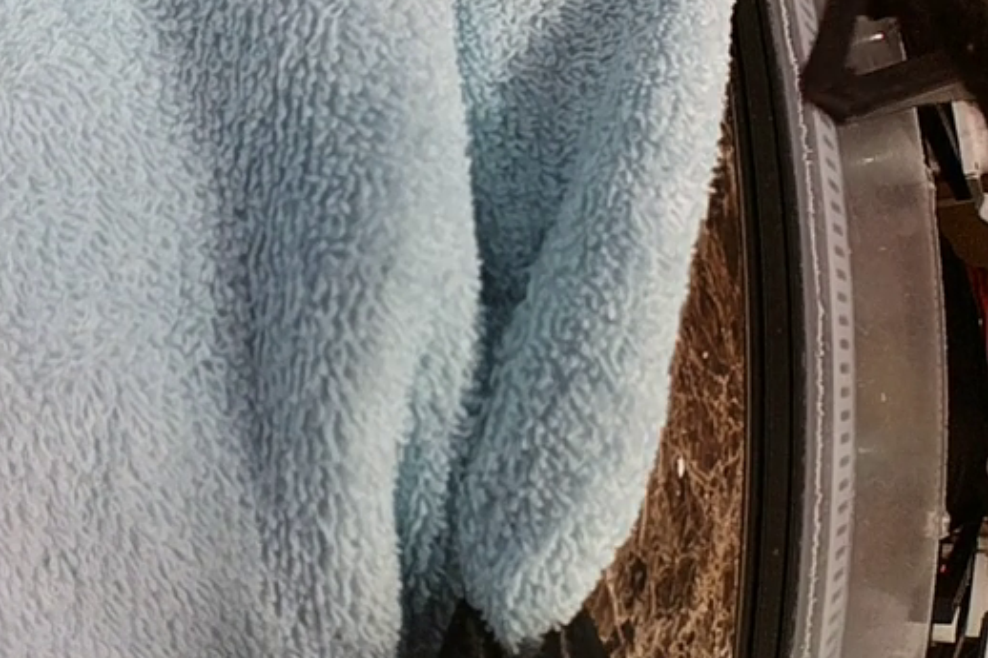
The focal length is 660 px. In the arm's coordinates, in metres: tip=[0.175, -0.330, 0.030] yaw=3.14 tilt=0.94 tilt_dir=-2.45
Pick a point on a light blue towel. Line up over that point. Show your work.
Light blue towel: at (308, 206)
Going straight down, the gripper lands at: (470, 605)
Error right in the picture ≈ -0.036 m
Error up in the picture ≈ 0.059 m
Picture right, in the arm's axes = (cos(yaw), sin(yaw)) = (cos(3.14), sin(3.14)) = (-1.000, 0.002)
Picture up, in the arm's axes = (-sin(yaw), cos(yaw)) = (-0.002, -1.000)
Move = error right · picture right + error up · picture up = -0.036 · (-1.000, 0.002) + 0.059 · (-0.002, -1.000) = (0.036, -0.059) m
Goal = tip + move = (0.175, -0.330) + (0.036, -0.059) = (0.211, -0.389) m
Length of the move = √(0.036² + (-0.059)²) = 0.069 m
Lined up before moving (within 0.02 m)? 0.069 ≥ 0.02, so no
